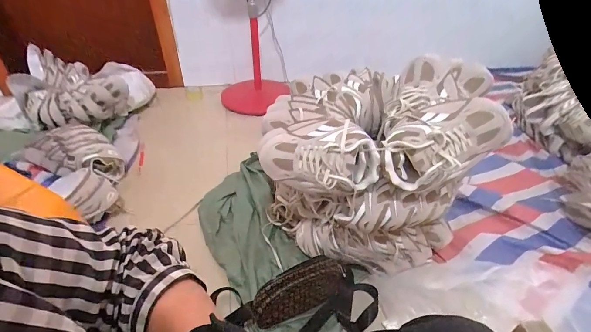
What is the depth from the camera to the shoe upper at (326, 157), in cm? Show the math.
Edges: (261, 166), (379, 153)
Actual size parallel to the image plane ≈ 27.1 cm
Size in the image = √((379 - 261)² + (166 - 153)²) = 119 px
Focal length ≈ 310 px
Distance = focal length · actual size / size in the image = 310 · 27.1 / 119 = 70.6 cm
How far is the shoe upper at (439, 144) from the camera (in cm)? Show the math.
Edges: (384, 170), (507, 112)
Actual size parallel to the image plane ≈ 28.1 cm
Size in the image = √((507 - 384)² + (170 - 112)²) = 136 px
Distance = focal length · actual size / size in the image = 310 · 28.1 / 136 = 64.1 cm
